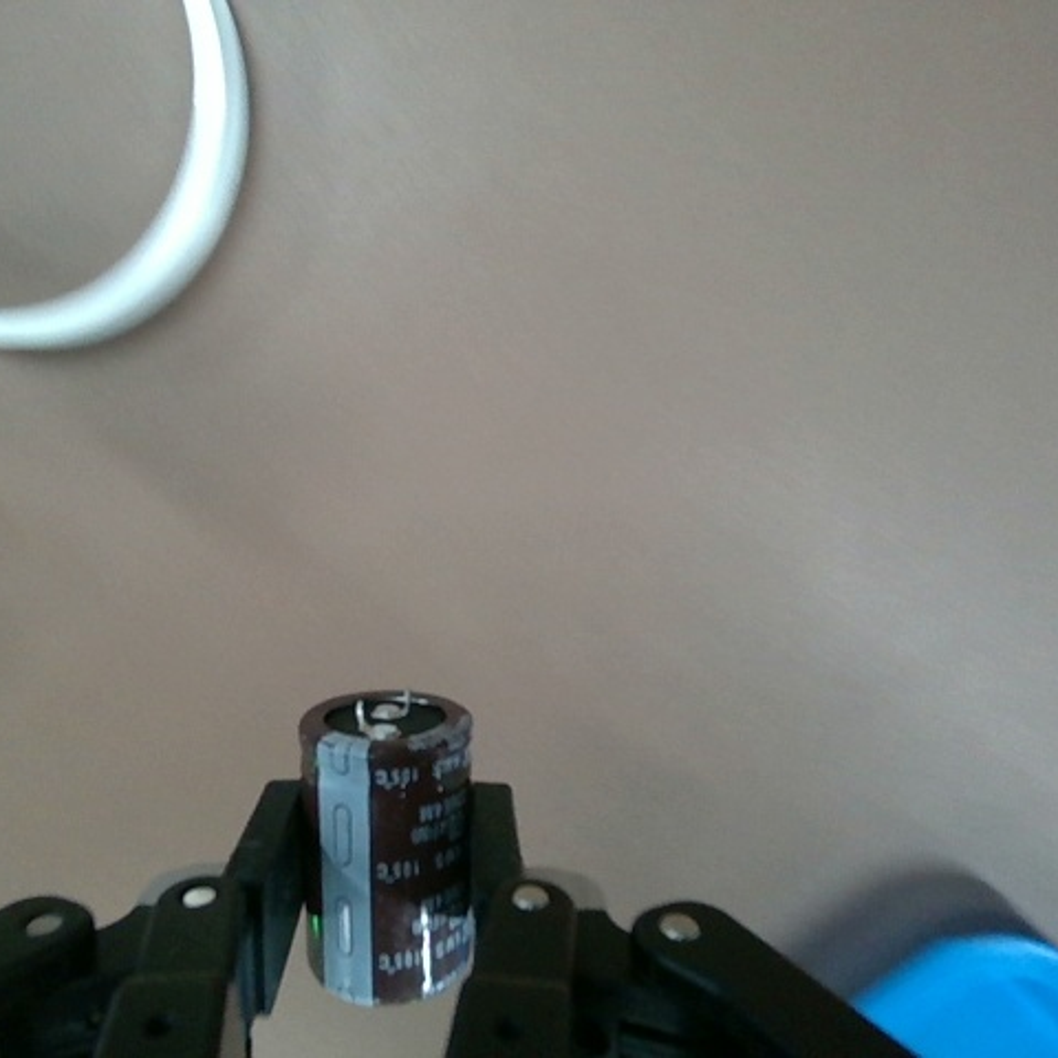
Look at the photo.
Ignore everything else; how wide is the brown cylindrical electrolytic capacitor at (386, 843)?
Answer: about 0.027 meters
I'm curious how long the brown cylindrical electrolytic capacitor at (386, 843) is.
Answer: about 0.052 meters
depth of the brown cylindrical electrolytic capacitor at (386, 843)
Answer: about 0.137 meters
